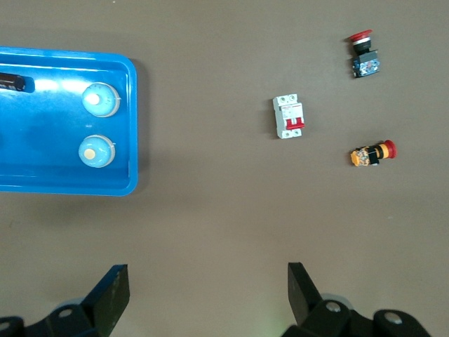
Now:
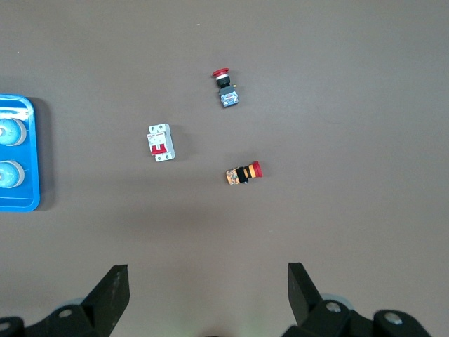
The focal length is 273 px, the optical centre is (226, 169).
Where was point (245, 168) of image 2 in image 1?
[375, 147]
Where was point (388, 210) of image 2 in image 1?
out of view
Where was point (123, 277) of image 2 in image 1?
on the gripper
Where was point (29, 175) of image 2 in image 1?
[123, 151]
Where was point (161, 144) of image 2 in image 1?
[298, 118]
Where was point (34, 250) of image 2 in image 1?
[122, 239]
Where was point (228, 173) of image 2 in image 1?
[357, 152]
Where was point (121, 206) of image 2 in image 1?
[227, 189]
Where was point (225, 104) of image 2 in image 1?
[363, 73]
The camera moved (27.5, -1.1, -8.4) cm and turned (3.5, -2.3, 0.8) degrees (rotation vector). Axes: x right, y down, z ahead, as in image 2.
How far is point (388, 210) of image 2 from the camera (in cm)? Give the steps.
In image 1: out of view, so can't triangulate
Depth ≈ 63.6 cm
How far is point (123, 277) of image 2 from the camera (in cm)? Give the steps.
In image 1: it moves with the camera, so can't triangulate
Depth ≈ 14.2 cm
